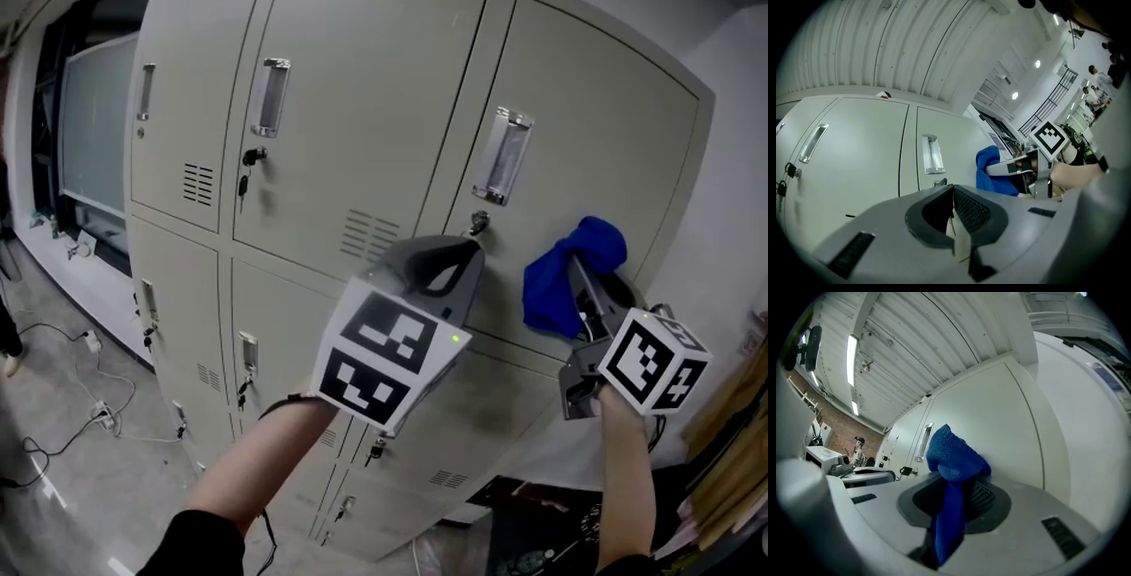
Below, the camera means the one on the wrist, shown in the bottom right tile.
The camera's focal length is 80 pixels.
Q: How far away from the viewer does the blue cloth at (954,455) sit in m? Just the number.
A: 0.078
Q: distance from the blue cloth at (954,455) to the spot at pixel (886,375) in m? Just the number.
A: 2.195
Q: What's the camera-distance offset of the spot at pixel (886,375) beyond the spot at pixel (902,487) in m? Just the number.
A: 1.193
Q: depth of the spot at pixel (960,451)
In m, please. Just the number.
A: 0.080
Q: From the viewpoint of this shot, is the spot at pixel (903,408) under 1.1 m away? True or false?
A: false
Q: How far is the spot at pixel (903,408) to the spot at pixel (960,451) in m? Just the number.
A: 2.758
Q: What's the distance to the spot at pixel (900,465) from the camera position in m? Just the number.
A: 0.243
